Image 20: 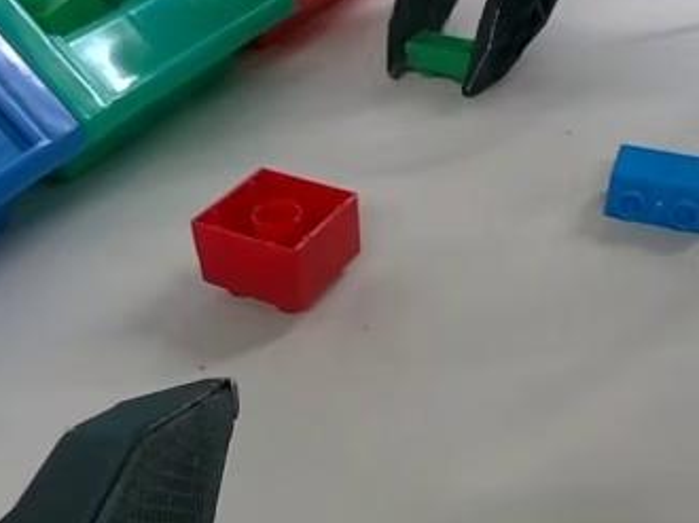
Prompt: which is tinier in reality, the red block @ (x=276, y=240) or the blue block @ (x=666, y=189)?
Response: blue block

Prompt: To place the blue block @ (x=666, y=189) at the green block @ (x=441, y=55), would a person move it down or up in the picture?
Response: up

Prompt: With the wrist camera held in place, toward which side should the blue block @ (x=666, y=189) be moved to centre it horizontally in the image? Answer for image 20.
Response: left

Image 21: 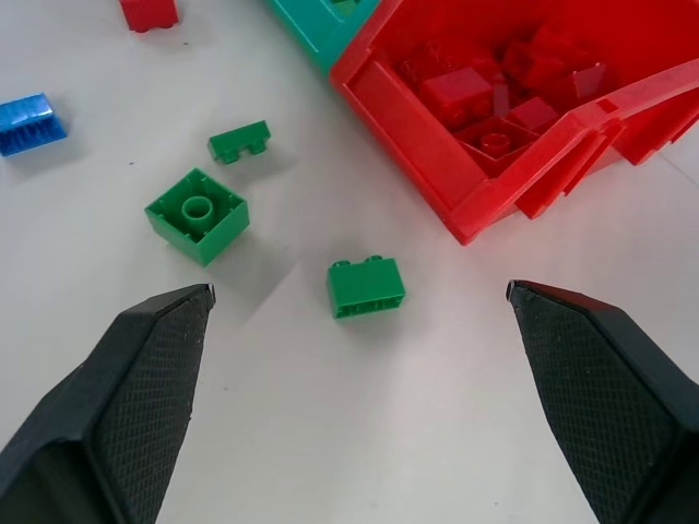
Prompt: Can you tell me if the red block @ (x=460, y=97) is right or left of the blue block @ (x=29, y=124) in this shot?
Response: right

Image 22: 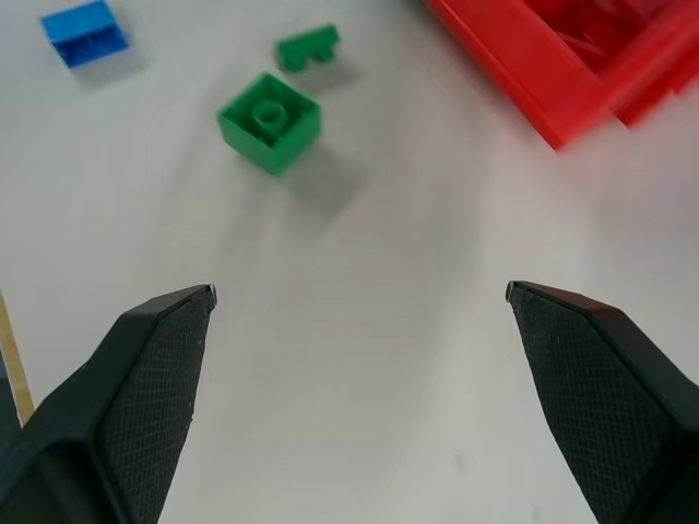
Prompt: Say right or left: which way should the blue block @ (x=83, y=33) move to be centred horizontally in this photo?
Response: right

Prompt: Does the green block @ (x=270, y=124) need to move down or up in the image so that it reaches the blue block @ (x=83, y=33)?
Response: up

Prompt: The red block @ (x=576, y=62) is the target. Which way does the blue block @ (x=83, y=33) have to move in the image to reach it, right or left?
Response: right

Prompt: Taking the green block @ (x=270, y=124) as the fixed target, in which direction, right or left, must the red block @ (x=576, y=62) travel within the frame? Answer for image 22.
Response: left

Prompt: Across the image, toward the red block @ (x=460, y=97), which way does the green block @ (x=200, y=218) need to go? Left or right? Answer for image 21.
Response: right

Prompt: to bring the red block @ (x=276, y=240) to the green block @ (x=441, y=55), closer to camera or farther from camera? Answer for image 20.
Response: farther

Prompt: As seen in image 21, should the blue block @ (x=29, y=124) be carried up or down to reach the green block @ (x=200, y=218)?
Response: down

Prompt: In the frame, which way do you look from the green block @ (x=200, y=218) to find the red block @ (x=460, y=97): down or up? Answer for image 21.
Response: up

